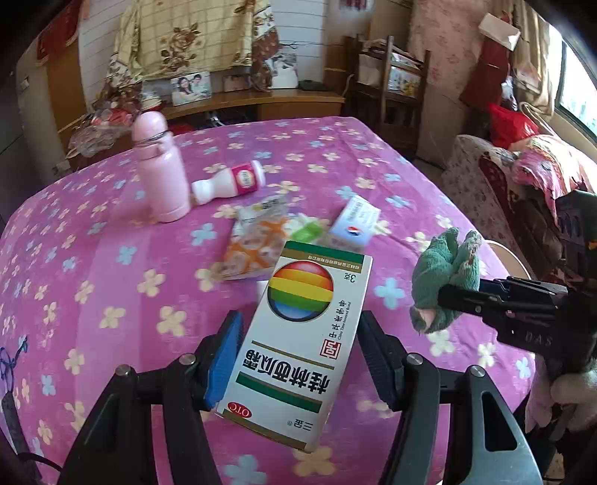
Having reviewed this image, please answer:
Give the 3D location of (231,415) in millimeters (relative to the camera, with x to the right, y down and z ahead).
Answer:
(-29, 70, 80)

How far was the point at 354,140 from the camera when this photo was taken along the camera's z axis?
56.0 cm

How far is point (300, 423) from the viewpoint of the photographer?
76 mm

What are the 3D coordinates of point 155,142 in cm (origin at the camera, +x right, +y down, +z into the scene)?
(-18.2, -14.6, 22.5)

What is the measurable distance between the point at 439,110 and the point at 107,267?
6.416 feet

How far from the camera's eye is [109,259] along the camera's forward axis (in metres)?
0.263

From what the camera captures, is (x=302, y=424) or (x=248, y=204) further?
(x=248, y=204)

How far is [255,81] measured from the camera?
109.3 cm

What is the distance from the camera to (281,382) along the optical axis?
87 millimetres

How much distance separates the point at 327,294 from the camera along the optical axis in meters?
0.109

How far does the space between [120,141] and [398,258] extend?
4.825ft

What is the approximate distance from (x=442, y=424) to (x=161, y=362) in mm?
299

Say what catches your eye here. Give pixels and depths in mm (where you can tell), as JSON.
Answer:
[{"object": "sofa", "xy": [521, 189]}, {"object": "white medicine box", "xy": [302, 340], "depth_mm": 98}]

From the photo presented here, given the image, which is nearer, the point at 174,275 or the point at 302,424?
the point at 302,424

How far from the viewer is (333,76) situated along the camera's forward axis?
1.320 meters

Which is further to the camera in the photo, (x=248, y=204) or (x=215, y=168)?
(x=215, y=168)

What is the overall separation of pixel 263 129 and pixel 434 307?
0.619 meters

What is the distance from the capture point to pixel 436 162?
1.449 meters
